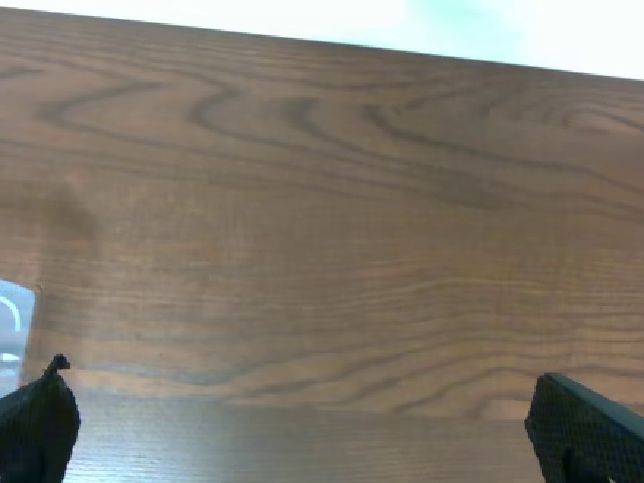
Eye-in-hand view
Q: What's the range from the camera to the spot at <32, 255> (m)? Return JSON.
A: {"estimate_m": 0.403}
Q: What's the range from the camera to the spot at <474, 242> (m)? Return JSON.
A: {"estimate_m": 0.458}
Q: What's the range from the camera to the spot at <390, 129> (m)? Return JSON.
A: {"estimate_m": 0.471}
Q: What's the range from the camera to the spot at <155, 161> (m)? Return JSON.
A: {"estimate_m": 0.434}
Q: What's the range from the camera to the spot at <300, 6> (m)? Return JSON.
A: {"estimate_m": 0.430}
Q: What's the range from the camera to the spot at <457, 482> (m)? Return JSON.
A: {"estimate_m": 0.411}
